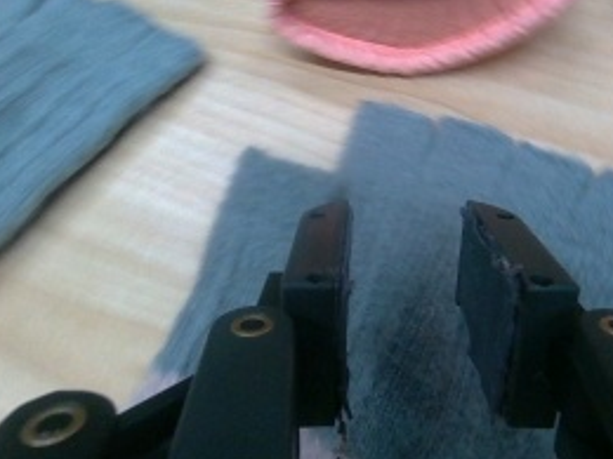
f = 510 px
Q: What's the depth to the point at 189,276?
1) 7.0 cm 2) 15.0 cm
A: 2
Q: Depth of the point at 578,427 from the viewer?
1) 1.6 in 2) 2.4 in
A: 2
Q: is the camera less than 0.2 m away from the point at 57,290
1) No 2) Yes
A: 2
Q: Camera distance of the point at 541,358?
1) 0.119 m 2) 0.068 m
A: 2
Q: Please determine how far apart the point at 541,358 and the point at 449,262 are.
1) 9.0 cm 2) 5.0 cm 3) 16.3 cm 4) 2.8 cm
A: 2
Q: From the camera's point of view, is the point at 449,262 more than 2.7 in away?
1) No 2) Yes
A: 2
